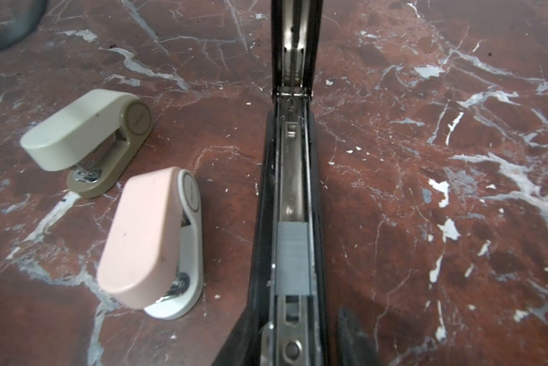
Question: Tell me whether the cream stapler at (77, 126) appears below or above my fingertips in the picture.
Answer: above

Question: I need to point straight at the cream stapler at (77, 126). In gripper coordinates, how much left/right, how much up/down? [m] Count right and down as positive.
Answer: (-0.115, -0.050)

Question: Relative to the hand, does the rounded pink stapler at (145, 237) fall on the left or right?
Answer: left

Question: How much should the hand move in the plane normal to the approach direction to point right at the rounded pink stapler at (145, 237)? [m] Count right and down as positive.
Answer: (-0.057, -0.024)

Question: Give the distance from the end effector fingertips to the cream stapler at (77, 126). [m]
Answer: 0.144

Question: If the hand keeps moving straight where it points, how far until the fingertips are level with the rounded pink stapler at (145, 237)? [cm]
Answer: 1.5

